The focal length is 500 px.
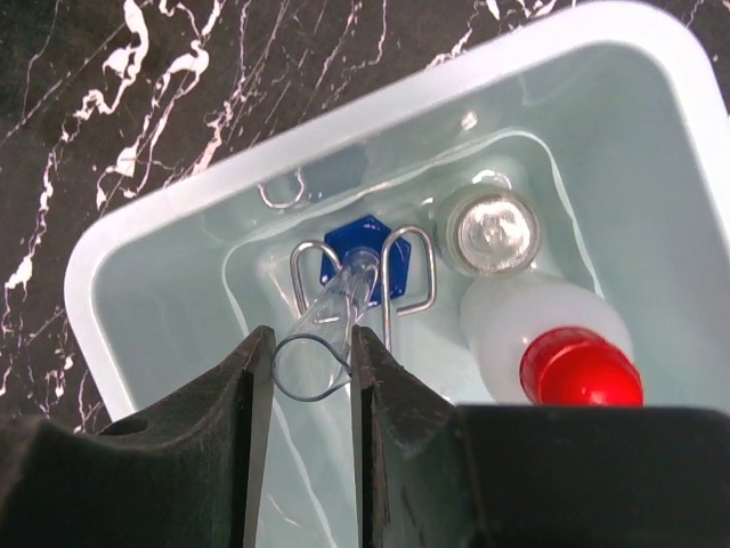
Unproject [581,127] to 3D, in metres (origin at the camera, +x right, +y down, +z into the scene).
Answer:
(0.092, -0.063, 0.216)

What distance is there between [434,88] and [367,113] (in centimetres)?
2.1

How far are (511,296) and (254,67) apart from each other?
20.3cm

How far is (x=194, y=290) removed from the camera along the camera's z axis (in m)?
0.23

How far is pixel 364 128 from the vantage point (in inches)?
5.95

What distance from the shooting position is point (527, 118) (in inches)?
9.24

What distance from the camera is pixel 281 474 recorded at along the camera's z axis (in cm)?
27.5

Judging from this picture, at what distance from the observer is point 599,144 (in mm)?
206

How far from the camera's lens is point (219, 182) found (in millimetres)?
156

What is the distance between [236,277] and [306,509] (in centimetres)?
14.8

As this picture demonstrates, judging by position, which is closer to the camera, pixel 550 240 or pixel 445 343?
pixel 550 240

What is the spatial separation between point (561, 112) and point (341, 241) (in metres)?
0.13

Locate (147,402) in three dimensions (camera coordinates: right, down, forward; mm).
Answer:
(-78, 46, 173)

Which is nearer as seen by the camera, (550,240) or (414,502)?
(414,502)

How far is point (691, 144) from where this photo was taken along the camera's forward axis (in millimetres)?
149

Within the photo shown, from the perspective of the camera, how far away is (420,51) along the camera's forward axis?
28.5 centimetres

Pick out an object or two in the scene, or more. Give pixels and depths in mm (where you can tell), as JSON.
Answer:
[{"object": "wire clip", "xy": [432, 274]}, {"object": "teal bin", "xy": [138, 230], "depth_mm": 159}]

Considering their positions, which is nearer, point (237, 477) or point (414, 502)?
point (414, 502)
